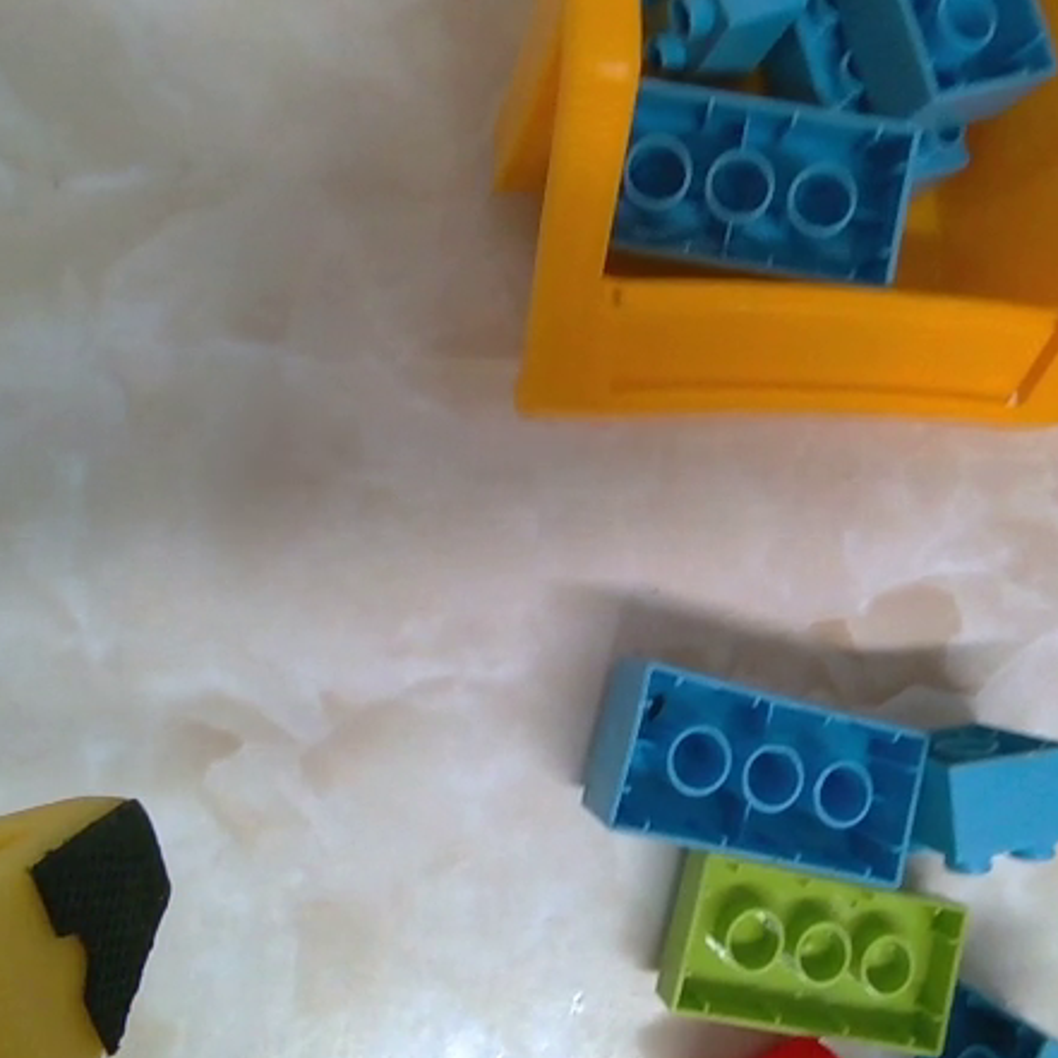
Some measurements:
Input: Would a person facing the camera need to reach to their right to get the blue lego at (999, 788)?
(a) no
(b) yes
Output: a
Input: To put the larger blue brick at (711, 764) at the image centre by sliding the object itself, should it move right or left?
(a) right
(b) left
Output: b
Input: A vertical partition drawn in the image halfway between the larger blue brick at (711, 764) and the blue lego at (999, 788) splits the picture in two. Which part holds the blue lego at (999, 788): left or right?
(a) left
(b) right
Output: b
